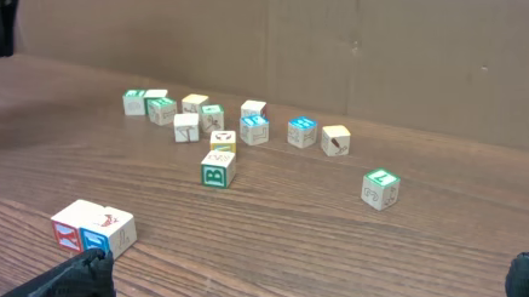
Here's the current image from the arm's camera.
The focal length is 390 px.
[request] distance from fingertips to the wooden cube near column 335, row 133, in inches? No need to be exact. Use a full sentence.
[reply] From the end effector fingertips to the wooden cube near column 335, row 133 it is 17 inches.
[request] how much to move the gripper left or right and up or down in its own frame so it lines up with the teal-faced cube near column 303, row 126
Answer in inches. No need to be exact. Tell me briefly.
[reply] Shift 1 inch left and 6 inches down.
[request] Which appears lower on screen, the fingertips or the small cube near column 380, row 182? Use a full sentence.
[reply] The fingertips are lower in the frame.
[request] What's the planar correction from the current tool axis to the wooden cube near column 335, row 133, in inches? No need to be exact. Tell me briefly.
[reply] Go 1 inch right and 6 inches down.
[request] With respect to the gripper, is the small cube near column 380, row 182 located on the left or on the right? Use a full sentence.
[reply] For alignment with the small cube near column 380, row 182, the direction of travel is right.
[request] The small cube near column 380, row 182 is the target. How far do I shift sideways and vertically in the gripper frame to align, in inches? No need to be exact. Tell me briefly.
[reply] Shift 2 inches right and 6 inches down.
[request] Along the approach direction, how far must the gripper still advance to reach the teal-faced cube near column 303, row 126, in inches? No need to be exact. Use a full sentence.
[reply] Counting only the direction the gripper points, the teal-faced cube near column 303, row 126 is ahead of the jaw tips by 16 inches.
